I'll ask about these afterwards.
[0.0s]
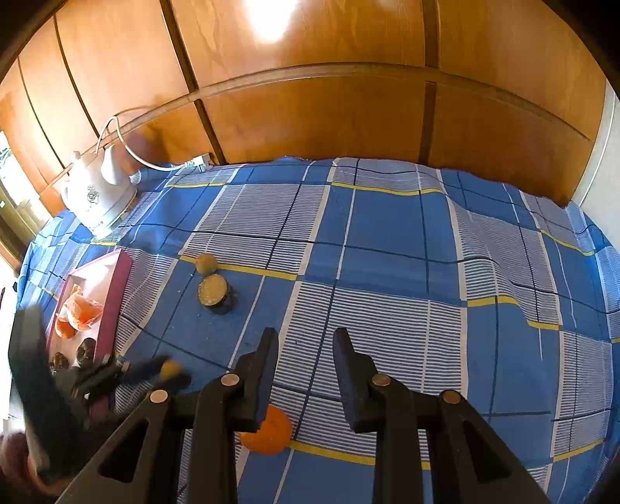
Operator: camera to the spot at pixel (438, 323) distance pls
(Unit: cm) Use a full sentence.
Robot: Looking through the camera, the spot at pixel (438, 323) is about 19.3 centimetres away.
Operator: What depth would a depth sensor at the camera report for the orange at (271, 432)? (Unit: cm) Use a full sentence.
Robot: From the look of it, the orange at (271, 432) is 13.6 centimetres from the camera.
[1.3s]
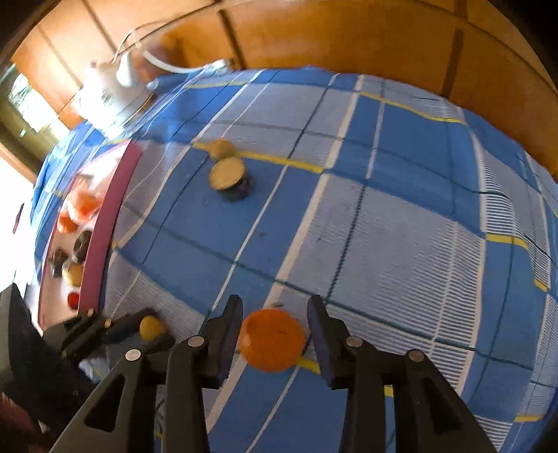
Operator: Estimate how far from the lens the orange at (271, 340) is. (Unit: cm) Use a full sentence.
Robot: The z-distance from the camera to the orange at (271, 340) is 11.5 centimetres.
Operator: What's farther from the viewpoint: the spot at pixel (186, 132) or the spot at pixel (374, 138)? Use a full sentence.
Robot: Seen from the camera, of the spot at pixel (186, 132) and the spot at pixel (374, 138) the further one is the spot at pixel (186, 132).
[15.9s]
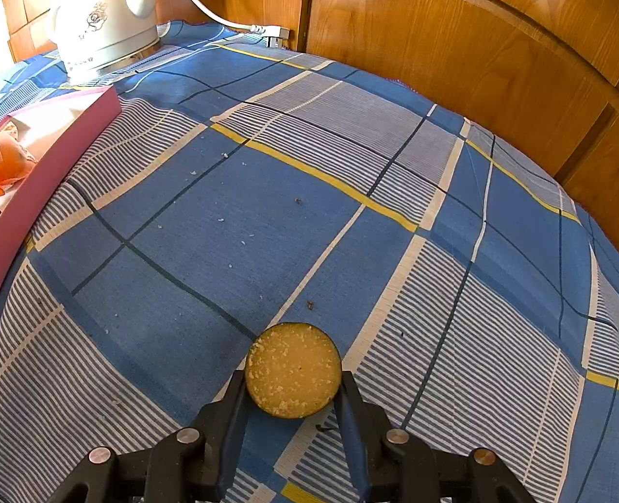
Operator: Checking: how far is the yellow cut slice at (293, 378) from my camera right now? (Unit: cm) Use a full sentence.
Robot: The range from the camera to the yellow cut slice at (293, 378) is 9.7 centimetres.
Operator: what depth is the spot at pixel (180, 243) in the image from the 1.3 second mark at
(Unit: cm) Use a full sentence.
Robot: The camera sees the spot at pixel (180, 243) in the image from the 1.3 second mark at a depth of 18.7 centimetres.
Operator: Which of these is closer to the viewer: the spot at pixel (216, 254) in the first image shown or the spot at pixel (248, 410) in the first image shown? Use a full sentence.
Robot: Out of the spot at pixel (216, 254) in the first image shown and the spot at pixel (248, 410) in the first image shown, closest to the camera is the spot at pixel (248, 410) in the first image shown.
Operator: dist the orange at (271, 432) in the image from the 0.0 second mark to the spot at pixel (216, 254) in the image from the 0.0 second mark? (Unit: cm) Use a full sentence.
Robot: The orange at (271, 432) in the image from the 0.0 second mark and the spot at pixel (216, 254) in the image from the 0.0 second mark are 21.4 centimetres apart.
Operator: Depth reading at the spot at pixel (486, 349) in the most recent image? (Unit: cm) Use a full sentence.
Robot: The estimated depth of the spot at pixel (486, 349) in the most recent image from the camera is 13.9 centimetres.
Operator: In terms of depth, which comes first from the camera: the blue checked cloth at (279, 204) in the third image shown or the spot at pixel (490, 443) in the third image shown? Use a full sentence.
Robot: Comparing the blue checked cloth at (279, 204) in the third image shown and the spot at pixel (490, 443) in the third image shown, the smaller distance from the camera belongs to the spot at pixel (490, 443) in the third image shown.
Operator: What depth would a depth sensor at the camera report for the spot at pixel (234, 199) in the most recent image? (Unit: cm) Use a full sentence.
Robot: The photo places the spot at pixel (234, 199) in the most recent image at a depth of 17.1 centimetres.
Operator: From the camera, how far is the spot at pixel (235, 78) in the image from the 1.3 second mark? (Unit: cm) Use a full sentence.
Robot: Seen from the camera, the spot at pixel (235, 78) in the image from the 1.3 second mark lies at a depth of 29.2 centimetres.
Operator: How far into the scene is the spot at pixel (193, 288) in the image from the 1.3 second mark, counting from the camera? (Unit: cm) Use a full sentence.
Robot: The estimated depth of the spot at pixel (193, 288) in the image from the 1.3 second mark from the camera is 16.9 centimetres.
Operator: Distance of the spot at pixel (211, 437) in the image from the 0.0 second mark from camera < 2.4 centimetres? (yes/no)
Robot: No
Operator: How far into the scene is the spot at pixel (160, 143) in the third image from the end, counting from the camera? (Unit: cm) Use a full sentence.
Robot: The range from the camera to the spot at pixel (160, 143) in the third image from the end is 40.4 centimetres.
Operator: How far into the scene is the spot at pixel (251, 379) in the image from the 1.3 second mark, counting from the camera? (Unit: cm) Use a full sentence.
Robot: The camera sees the spot at pixel (251, 379) in the image from the 1.3 second mark at a depth of 13.2 centimetres.
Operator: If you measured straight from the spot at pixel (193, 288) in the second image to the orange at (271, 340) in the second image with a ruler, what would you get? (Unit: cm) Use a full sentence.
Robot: A string stretched from the spot at pixel (193, 288) in the second image to the orange at (271, 340) in the second image would measure 8.7 centimetres.
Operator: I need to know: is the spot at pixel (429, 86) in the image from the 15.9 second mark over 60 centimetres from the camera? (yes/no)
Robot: No
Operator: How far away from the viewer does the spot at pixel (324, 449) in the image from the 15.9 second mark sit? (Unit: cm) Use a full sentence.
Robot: From the lens, the spot at pixel (324, 449) in the image from the 15.9 second mark is about 10.2 centimetres away.
